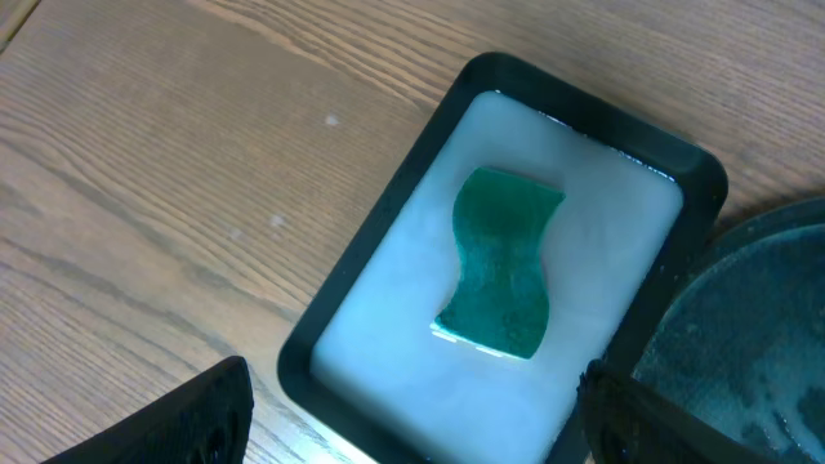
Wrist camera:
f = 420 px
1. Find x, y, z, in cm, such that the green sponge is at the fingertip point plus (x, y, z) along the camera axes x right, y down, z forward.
[5.0, 1.8, 16.7]
